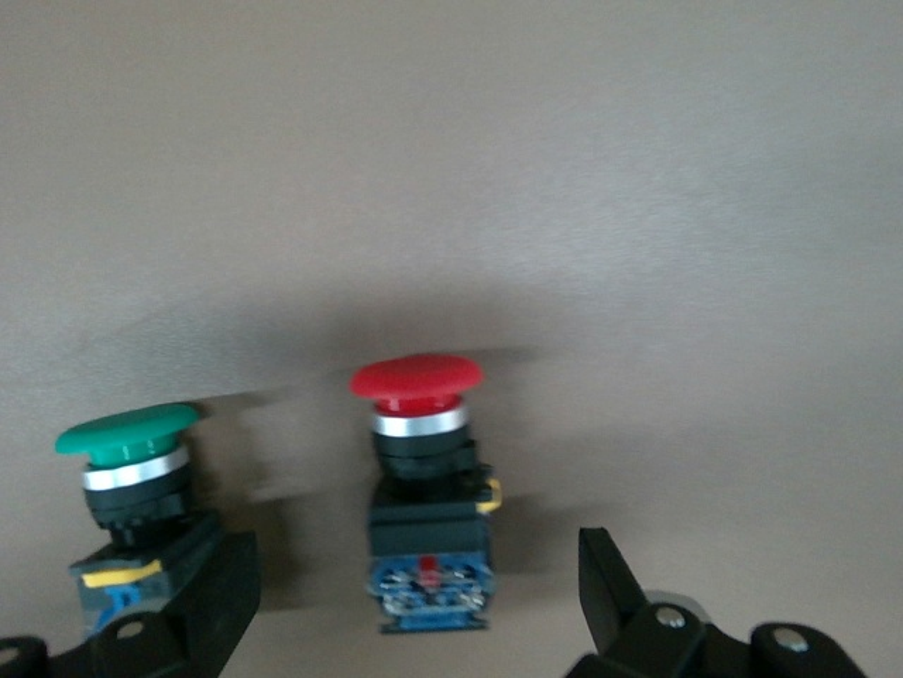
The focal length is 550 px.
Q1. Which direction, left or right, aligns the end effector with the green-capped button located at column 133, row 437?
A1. Confirmed: left.

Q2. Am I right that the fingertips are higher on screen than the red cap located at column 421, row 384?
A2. Nope.

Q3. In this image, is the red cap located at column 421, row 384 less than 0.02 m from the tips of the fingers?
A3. nope

